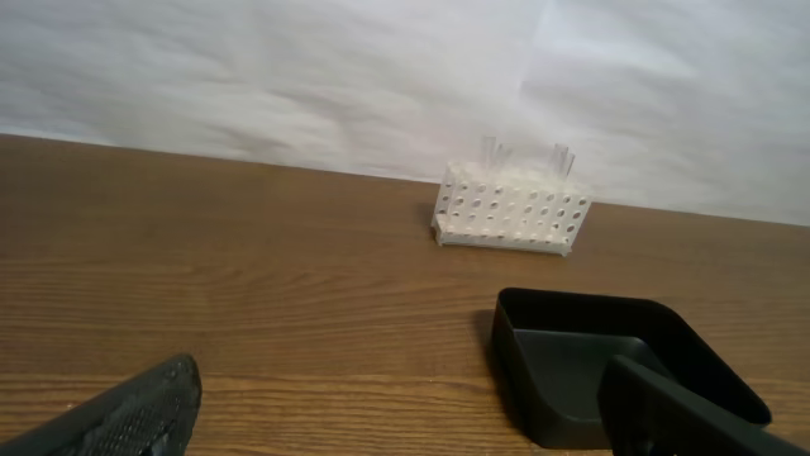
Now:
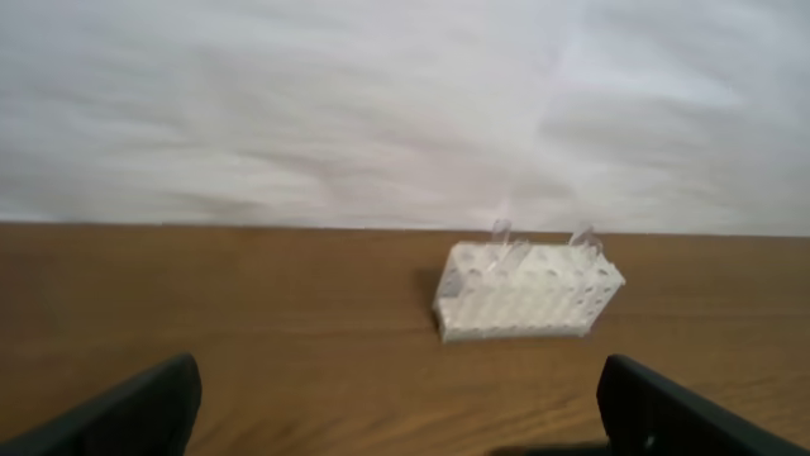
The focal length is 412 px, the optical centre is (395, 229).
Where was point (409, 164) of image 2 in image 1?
[413, 113]
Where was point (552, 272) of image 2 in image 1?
[534, 181]
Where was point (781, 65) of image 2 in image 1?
[727, 44]
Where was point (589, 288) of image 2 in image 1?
[566, 198]
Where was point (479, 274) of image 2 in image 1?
[469, 174]
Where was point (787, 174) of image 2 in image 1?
[750, 151]
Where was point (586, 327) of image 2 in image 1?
[567, 246]
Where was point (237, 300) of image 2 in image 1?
[261, 204]
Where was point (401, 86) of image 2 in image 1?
[408, 41]
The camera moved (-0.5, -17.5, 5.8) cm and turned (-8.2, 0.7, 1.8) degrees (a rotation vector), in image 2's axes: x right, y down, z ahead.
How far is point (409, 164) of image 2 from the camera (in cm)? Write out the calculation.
Match in image 1: (413, 113)
Lens distortion: small
Corrected for the turn = (413, 113) rotated by (8.2, -0.7, -1.8) degrees = (404, 46)
Parallax in y = 46 - 164 = -118 px
Pixels from centre = 46 - 229 = -183 px
Depth = (focal length * move down - pixels from centre * move ahead) / parallax = (412 * (-17.5) - (-183) * 5.8) / (-118) = (-7210 - (-1061.4)) / (-118) = -6148.6 / (-118) = 52.1 cm
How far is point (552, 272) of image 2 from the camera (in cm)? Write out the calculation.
Match in image 1: (534, 181)
Lens distortion: small
Corrected for the turn = (534, 181) rotated by (8.2, -0.7, -1.8) degrees = (530, 116)
Parallax in y = 116 - 272 = -156 px
Pixels from centre = 116 - 229 = -113 px
Depth = (focal length * move down - pixels from centre * move ahead) / parallax = (412 * (-17.5) - (-113) * 5.8) / (-156) = (-7210 - (-655.4)) / (-156) = -6554.6 / (-156) = 42.0 cm
